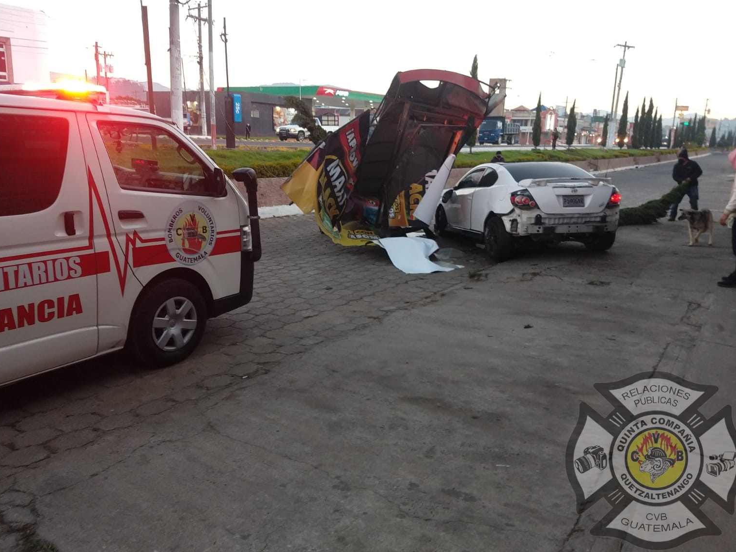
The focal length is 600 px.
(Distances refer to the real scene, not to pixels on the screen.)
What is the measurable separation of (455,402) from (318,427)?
3.32ft

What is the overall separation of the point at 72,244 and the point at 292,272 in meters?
4.67

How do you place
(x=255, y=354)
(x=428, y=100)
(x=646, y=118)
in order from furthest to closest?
(x=646, y=118), (x=428, y=100), (x=255, y=354)

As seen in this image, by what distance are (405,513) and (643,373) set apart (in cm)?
270

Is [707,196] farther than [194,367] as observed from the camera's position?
Yes

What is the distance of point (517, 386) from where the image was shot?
453 centimetres

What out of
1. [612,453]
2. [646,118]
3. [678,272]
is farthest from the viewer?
[646,118]

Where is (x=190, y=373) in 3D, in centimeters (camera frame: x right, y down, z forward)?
(-143, 79, 481)

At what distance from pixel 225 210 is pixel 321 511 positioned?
301 cm

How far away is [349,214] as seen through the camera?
37.3 feet

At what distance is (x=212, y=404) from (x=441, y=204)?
7.98 metres

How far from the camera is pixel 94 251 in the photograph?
4158 millimetres

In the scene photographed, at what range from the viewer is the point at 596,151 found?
46212mm

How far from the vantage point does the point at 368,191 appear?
38.2 ft

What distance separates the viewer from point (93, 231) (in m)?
4.15

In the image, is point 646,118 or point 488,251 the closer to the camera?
point 488,251

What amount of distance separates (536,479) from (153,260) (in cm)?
313

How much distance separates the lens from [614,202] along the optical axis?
29.6 feet

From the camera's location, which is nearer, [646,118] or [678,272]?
[678,272]

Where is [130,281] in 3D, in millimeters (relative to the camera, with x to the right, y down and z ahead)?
(-1758, 39, 4421)

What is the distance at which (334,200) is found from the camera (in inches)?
406

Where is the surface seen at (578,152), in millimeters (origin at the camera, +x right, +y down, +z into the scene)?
(14212, -8323, 40397)

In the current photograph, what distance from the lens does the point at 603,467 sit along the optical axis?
134 inches
